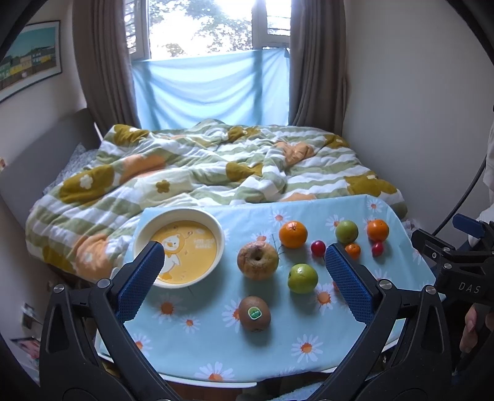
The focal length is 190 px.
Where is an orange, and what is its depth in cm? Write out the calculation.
Location: (292, 234)
Endpoints: (278, 234), (307, 234)
Apparent span = 307 - 278 = 29 px
Actual span ≈ 5.8 cm
Distance = focal length · actual span / apparent span = 190 · 5.8 / 29 = 38.0 cm
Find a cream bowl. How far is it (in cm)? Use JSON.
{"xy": [199, 216], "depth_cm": 41.9}
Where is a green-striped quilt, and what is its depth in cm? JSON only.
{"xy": [297, 158], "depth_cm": 96.8}
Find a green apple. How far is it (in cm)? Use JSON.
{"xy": [302, 276], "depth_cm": 27.5}
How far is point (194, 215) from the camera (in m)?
0.42
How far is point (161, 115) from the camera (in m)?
1.45
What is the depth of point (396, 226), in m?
0.37
